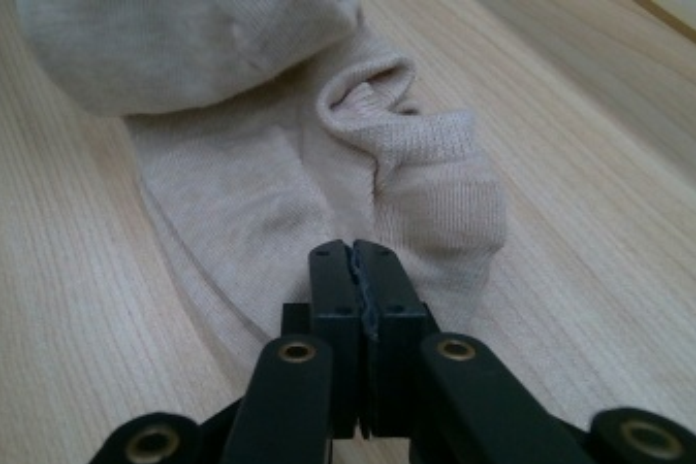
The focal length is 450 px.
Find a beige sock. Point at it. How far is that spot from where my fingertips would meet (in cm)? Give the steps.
Where the fingertips would meet: pixel (344, 273), depth: about 11.2 cm
Beige sock: pixel (292, 168), depth: about 11.6 cm
Forward = object depth - fingertip depth = 11.6 - 11.2 = 0.4 cm
Right of the fingertips: about -1.3 cm
Down from the fingertips: about -2.7 cm
Distance = sqrt(forward^2 + right^2 + down^2) = sqrt(0.4^2 + (-1.3)^2 + (-2.7)^2) = 3.0 cm
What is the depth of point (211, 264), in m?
0.104
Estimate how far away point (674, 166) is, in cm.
12.7
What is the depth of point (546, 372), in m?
0.106
